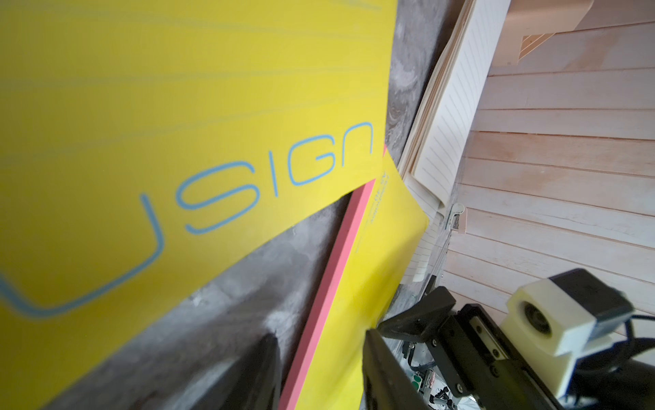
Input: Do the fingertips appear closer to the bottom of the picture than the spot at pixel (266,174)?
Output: yes
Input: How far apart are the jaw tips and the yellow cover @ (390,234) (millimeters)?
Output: 102 millimeters
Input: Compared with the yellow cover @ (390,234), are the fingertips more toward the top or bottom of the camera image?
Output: bottom
